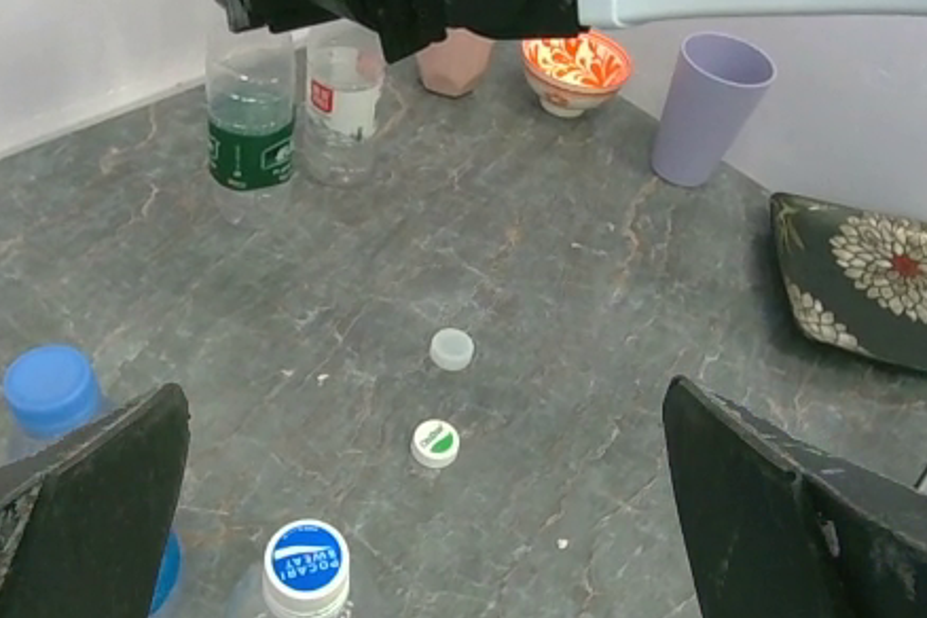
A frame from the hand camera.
the white-and-blue cap at pixel <305, 566> forward separation from fingertips along the tool axis (cm): 3.0
left or right from the fingertips to the blue cap at pixel <56, 388>: left
finger-to-white-and-green cap at pixel <434, 445> gap (cm): 42.3
the white-and-blue cap at pixel <305, 566> side relative to gripper (left/right): left
forward gap from the fingertips along the tool axis to the blue cap at pixel <56, 388> (cm): 9.1
